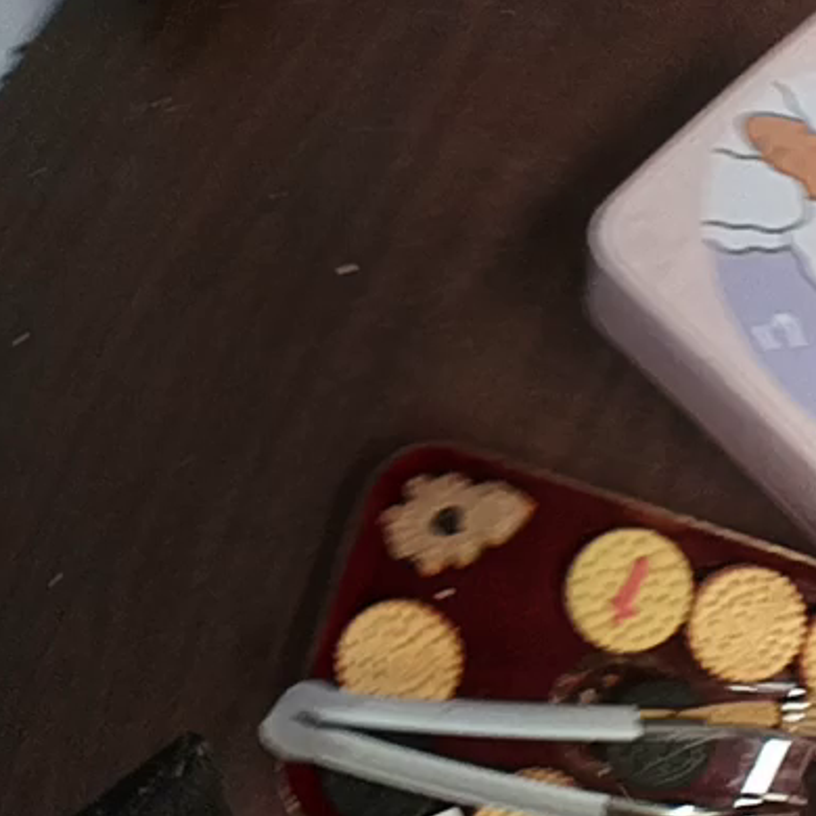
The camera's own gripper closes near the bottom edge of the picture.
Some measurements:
### Along the line the hand is pointing, how far ahead of the fingertips does the cookies at column 626, row 593 lie? No need to be exact.
roughly 15 cm

### Compared with the jaws, is the cookies at column 626, row 593 on the left or the right?
right

